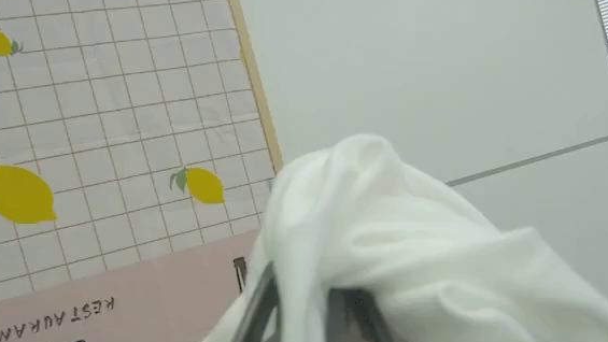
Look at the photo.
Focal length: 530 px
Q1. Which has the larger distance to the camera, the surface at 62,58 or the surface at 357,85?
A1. surface at 357,85

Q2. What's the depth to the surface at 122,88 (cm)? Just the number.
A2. 77.8

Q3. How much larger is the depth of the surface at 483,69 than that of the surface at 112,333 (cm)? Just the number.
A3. 25.8

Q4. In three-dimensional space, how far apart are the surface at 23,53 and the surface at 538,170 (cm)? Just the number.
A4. 89.5

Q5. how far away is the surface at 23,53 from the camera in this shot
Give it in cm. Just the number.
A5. 72.2

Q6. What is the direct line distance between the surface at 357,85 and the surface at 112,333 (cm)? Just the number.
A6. 53.0

